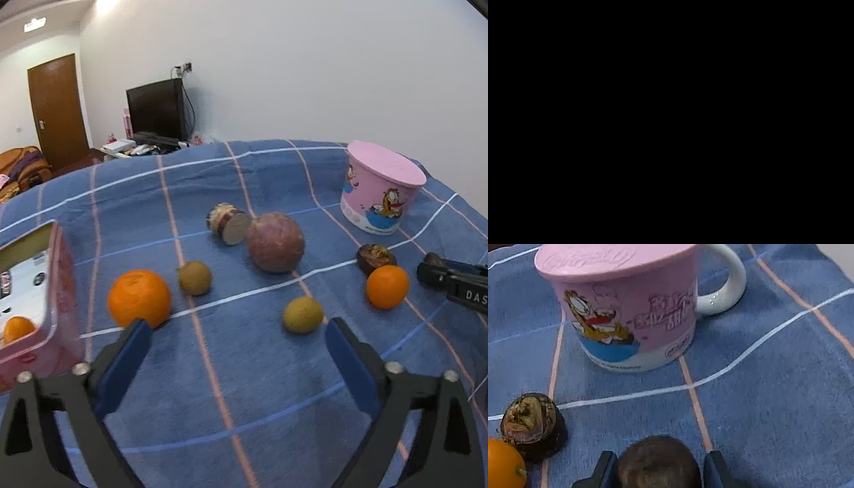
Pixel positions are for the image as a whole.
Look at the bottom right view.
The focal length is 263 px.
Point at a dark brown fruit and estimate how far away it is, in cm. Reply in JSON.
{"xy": [659, 478], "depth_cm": 10.1}
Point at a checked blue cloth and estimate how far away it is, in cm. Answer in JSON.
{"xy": [805, 395], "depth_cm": 11.0}
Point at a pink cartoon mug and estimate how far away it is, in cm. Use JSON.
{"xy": [631, 297], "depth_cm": 12.2}
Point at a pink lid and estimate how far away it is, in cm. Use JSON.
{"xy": [622, 244], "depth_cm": 12.0}
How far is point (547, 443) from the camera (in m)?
0.129
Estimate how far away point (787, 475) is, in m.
0.101
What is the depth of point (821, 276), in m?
0.142
